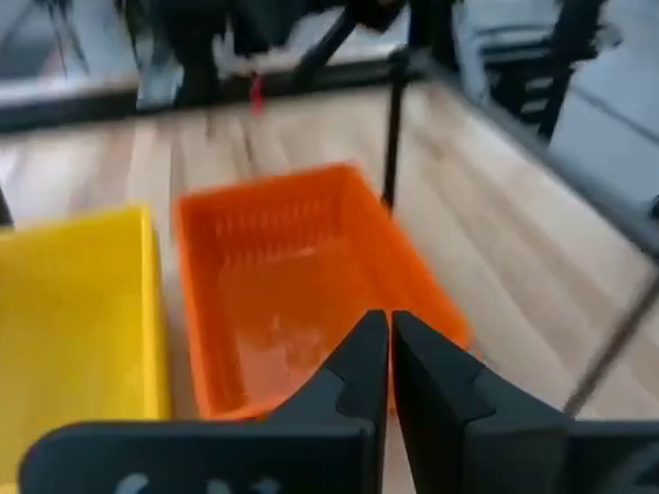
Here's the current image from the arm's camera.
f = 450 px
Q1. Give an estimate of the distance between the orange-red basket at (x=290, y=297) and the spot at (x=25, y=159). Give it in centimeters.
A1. 39 cm

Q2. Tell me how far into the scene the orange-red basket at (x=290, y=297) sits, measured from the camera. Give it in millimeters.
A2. 273 mm

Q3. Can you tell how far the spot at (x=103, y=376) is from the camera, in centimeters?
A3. 24 cm

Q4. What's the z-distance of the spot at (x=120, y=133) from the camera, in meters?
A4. 0.53 m

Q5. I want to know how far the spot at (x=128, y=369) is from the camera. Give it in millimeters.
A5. 243 mm

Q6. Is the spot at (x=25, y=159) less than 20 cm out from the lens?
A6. No

